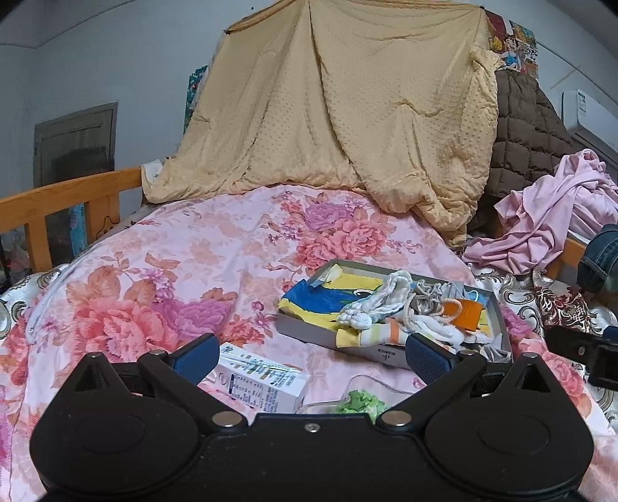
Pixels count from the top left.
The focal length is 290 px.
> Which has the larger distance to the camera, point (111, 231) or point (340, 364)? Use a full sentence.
Between point (111, 231) and point (340, 364), the object deeper in the scene is point (111, 231).
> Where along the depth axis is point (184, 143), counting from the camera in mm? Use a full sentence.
Point (184, 143) appears at a camera distance of 1004 mm.
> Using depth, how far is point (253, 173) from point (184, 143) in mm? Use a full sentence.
The segment joining point (253, 173) and point (184, 143) has a length of 421 mm.
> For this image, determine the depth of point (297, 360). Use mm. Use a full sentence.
Relative to the camera, point (297, 360) sits at a depth of 368 mm.
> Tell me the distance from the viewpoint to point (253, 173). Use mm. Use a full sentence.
From where the picture was taken, point (253, 173) is about 845 mm away.
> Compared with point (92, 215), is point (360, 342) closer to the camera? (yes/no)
Yes
